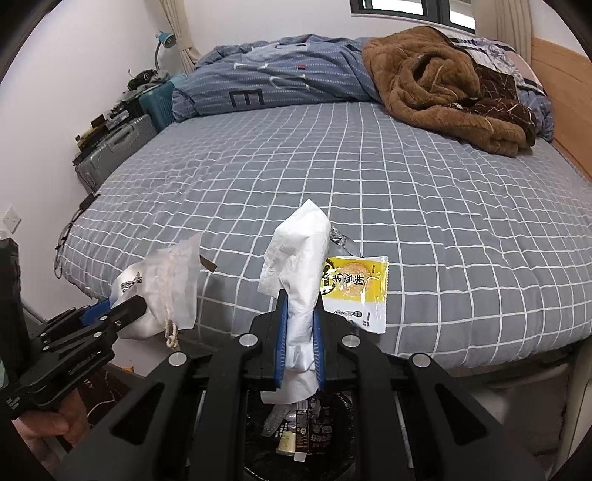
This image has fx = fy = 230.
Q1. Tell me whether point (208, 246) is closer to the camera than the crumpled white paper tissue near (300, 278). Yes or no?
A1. No

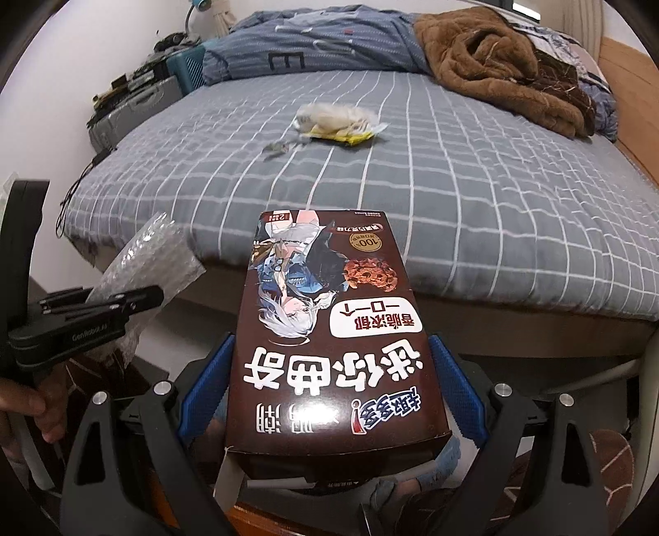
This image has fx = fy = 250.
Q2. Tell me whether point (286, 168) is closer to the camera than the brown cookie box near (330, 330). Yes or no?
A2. No

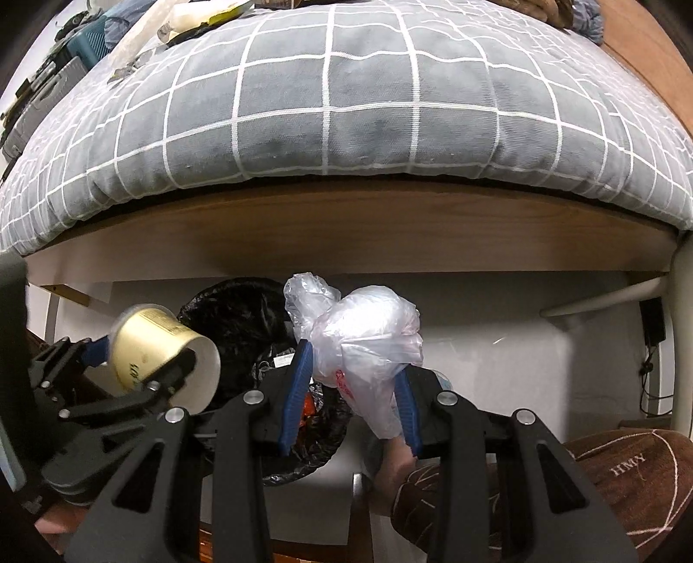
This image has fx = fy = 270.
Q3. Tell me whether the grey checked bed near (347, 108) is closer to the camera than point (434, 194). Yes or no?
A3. Yes

